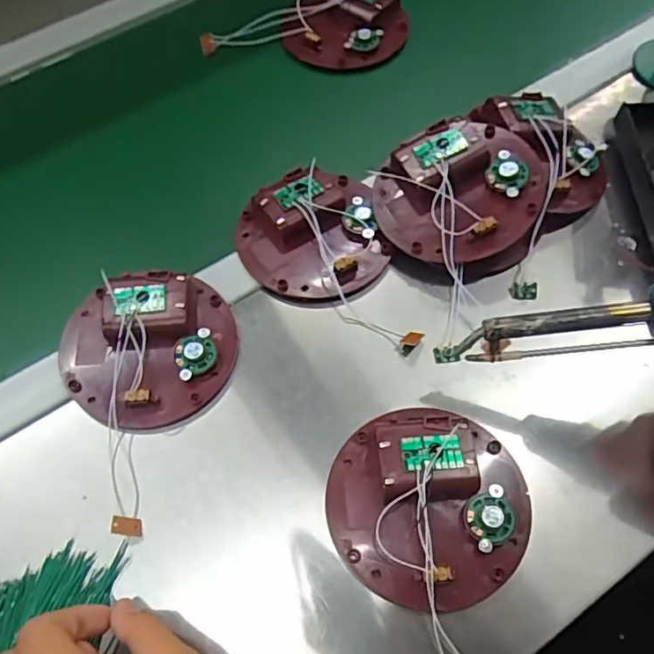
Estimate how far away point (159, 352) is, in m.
0.358
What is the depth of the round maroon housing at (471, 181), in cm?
40.5
